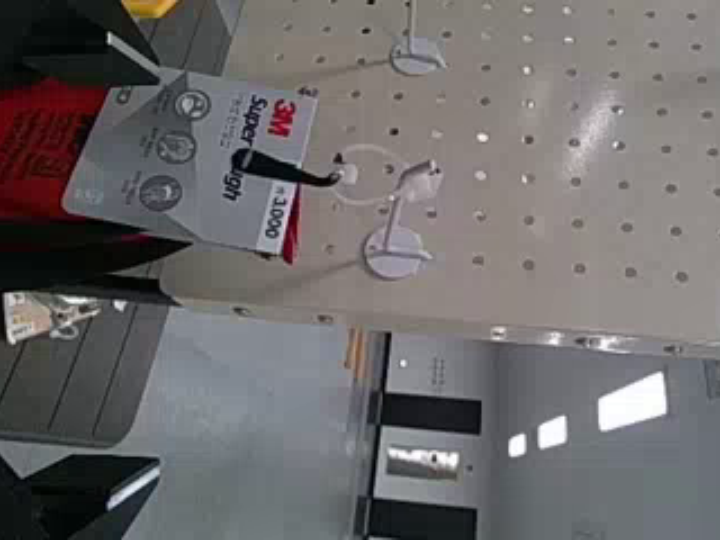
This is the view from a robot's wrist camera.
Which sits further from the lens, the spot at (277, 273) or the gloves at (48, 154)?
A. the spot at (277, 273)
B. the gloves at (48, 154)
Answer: A
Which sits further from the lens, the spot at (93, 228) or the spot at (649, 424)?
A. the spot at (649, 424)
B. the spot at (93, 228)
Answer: A
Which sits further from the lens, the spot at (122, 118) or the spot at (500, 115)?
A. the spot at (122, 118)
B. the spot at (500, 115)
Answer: B
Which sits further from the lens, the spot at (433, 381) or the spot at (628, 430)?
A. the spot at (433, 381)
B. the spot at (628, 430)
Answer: A
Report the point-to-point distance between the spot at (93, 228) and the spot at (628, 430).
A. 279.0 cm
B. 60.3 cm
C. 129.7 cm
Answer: A
